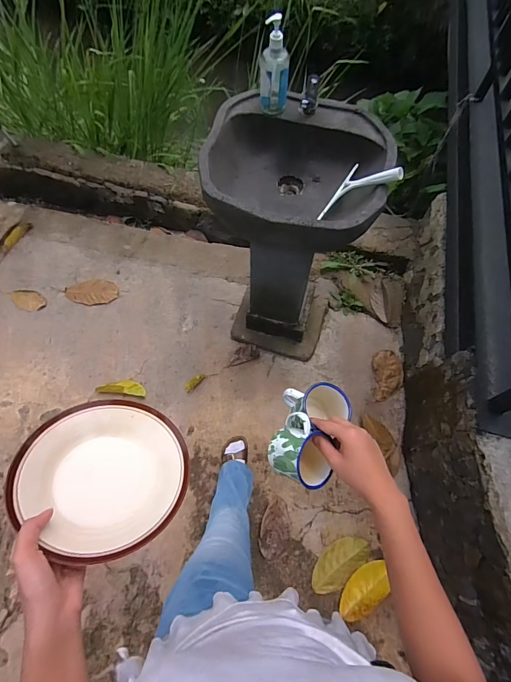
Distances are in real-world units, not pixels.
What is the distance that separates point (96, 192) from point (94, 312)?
676 mm

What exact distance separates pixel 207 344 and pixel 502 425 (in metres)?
1.08

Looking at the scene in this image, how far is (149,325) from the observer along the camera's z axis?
1.60 meters

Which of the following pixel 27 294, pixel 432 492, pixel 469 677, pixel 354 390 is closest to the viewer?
pixel 469 677

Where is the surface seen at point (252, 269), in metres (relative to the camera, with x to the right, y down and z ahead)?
(-0.009, -0.243, 1.227)

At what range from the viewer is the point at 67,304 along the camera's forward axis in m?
1.65

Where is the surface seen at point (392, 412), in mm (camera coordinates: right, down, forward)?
(548, 285, 1439)

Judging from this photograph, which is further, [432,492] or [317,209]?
[432,492]

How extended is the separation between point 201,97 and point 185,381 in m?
1.76

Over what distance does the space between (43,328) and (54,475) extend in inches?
53.96

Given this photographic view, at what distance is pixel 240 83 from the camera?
214.8 cm

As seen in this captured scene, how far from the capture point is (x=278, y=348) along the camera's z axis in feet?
5.12

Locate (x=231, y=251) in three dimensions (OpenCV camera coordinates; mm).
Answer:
(-118, -444, 1794)

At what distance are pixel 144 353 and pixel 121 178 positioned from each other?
0.93m

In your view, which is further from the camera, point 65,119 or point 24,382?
point 65,119

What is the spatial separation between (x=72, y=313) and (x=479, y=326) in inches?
63.12

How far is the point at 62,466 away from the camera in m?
0.46

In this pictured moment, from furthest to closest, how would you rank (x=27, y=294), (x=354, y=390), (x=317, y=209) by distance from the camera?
1. (x=27, y=294)
2. (x=354, y=390)
3. (x=317, y=209)

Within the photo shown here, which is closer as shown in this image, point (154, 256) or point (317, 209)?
point (317, 209)

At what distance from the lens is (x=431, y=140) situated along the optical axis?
6.531 ft

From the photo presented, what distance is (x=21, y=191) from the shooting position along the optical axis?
187.1 cm

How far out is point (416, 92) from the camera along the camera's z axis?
2.12 metres

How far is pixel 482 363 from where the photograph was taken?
1.06m
